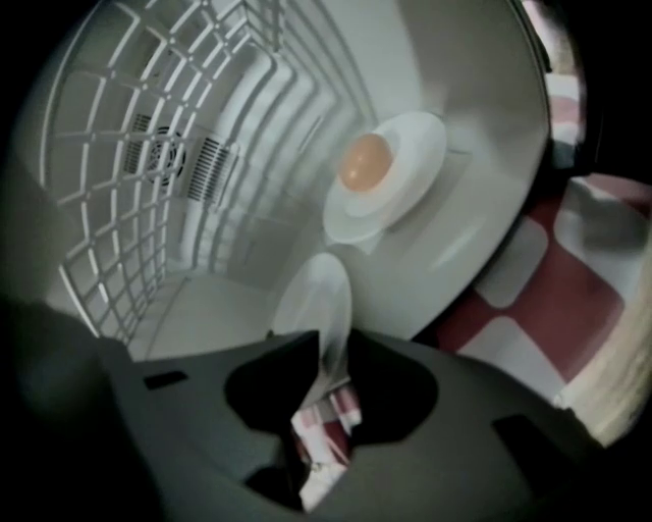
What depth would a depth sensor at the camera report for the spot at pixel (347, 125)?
Roughly 0.170 metres.
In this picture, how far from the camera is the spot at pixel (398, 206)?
Roughly 0.100 metres.
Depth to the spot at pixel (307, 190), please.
Roughly 0.210 metres.
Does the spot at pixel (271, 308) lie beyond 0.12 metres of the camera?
Yep.
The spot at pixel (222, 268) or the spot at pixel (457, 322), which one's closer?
The spot at pixel (457, 322).
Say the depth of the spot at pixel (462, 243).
Roughly 0.069 metres.
